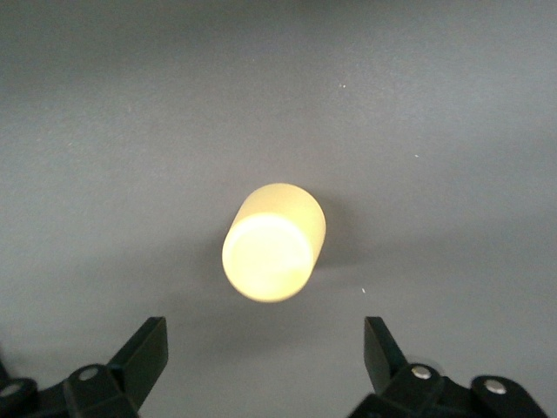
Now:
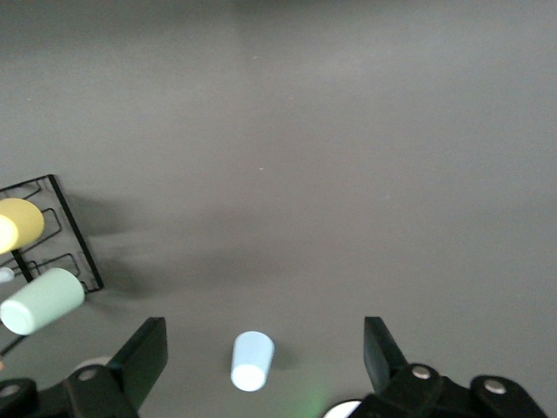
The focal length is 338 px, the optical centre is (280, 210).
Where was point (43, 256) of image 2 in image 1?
out of view
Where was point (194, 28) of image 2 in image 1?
[224, 45]
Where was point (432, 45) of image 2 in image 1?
out of view
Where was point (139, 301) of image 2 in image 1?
out of view
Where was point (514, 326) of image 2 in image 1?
out of view
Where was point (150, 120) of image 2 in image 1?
[152, 220]
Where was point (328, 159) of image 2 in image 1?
[493, 262]
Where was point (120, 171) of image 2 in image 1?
[102, 313]
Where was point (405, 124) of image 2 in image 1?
out of view
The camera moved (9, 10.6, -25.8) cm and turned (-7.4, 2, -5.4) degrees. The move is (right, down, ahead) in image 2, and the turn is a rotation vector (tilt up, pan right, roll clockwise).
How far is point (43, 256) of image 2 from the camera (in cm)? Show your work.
Match in image 1: out of view, so can't triangulate
Depth by eye ~ 62.5 cm
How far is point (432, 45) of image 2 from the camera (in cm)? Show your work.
Match in image 1: out of view, so can't triangulate
Depth by eye ~ 49.8 cm
